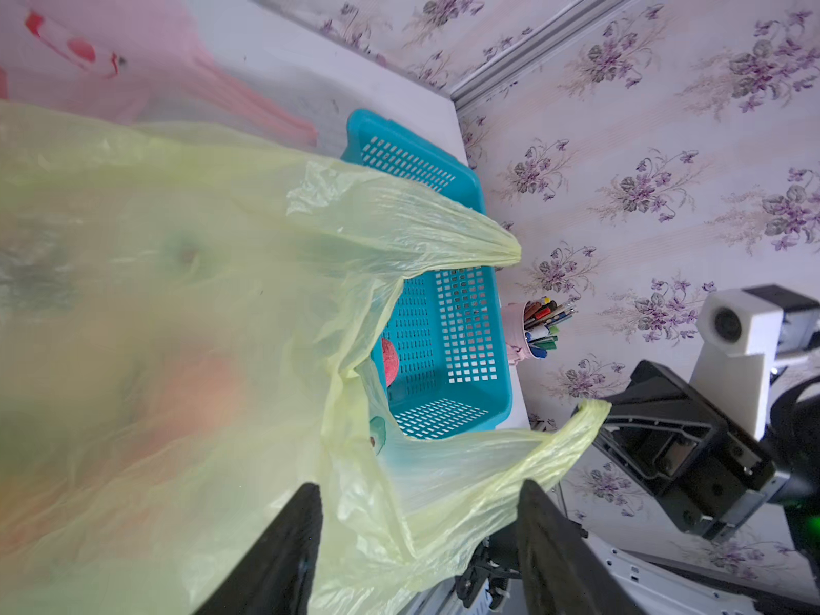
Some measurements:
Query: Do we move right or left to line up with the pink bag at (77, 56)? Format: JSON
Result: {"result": "left"}
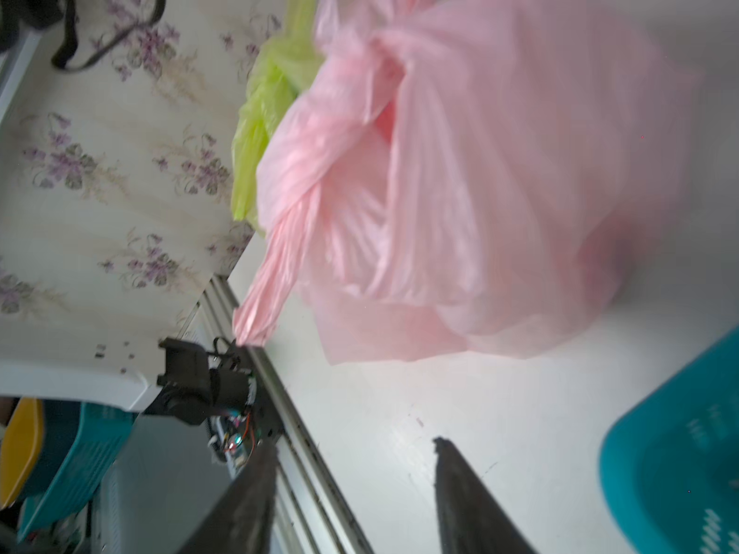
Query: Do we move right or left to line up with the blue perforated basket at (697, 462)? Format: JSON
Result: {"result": "right"}
